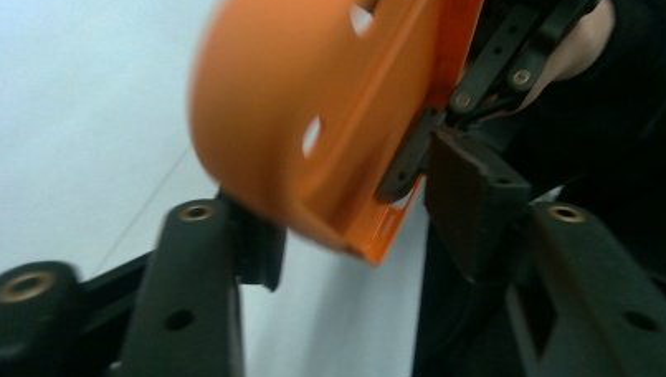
What is the distance between the camera and the spot at (485, 187)?
1: 12.0 cm 2: 8.2 cm
2
Give me the depth of the spot at (337, 328).
1: 16.4 cm 2: 33.6 cm 3: 11.5 cm 4: 23.5 cm
4
What is the depth value of the spot at (144, 159)?
1: 51.2 cm 2: 109.8 cm 3: 23.9 cm 4: 11.1 cm
3
Which one is farther, camera-wise: the spot at (37, 149) or the spot at (187, 229)?
1: the spot at (187, 229) 2: the spot at (37, 149)
2
I want to know how far the spot at (486, 35) is from the spot at (187, 229).
1: 12.9 cm 2: 25.1 cm
1
Estimate the distance that separates the spot at (144, 159) and the spot at (86, 154).
1: 3.2 cm 2: 6.7 cm
1
The spot at (86, 154) and the spot at (486, 35): which of them is farther from the lens?
1: the spot at (486, 35) 2: the spot at (86, 154)
2
